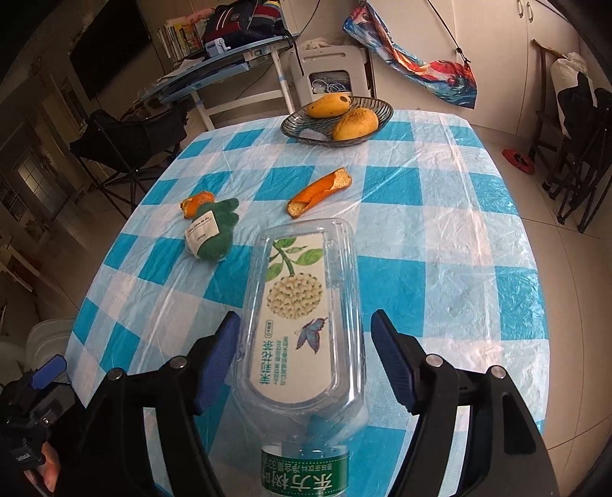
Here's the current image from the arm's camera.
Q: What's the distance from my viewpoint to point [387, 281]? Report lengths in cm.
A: About 15.1 cm.
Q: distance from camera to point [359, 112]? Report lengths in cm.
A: About 23.5 cm.
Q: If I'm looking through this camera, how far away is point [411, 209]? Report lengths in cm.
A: About 18.0 cm.
